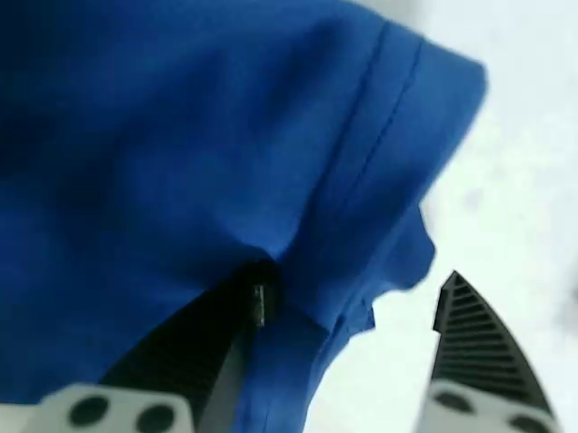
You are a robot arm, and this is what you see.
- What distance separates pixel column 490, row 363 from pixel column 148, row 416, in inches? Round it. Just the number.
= 3
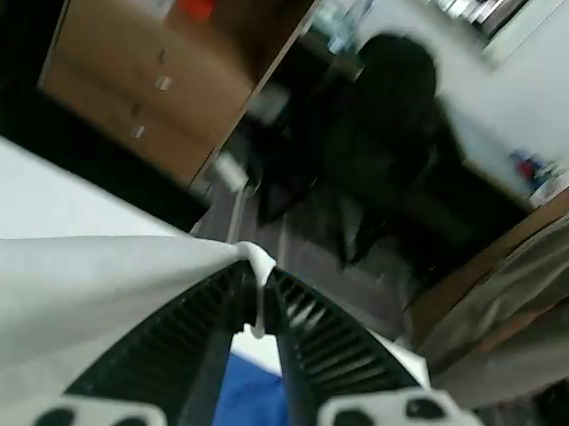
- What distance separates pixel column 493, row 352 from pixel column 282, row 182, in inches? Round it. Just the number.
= 46
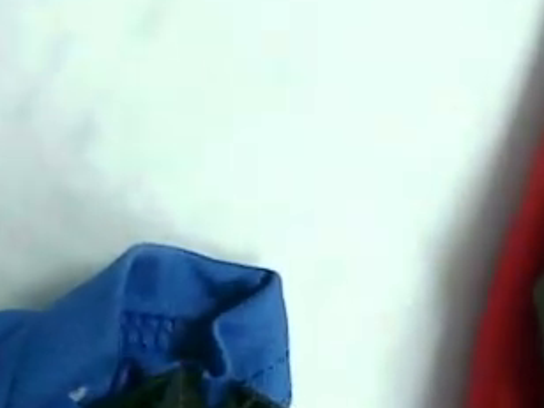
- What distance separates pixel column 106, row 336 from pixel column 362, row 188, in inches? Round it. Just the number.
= 2
